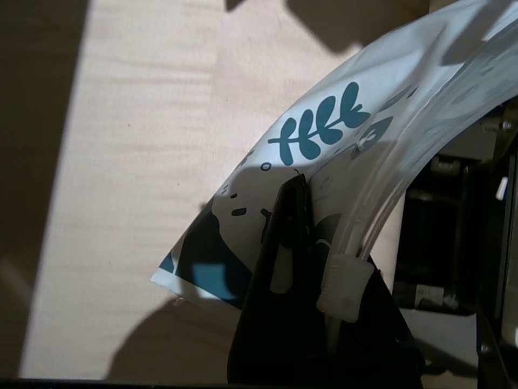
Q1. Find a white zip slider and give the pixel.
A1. (342, 289)

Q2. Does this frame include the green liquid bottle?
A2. no

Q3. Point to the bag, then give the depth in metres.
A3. (330, 119), 0.138 meters

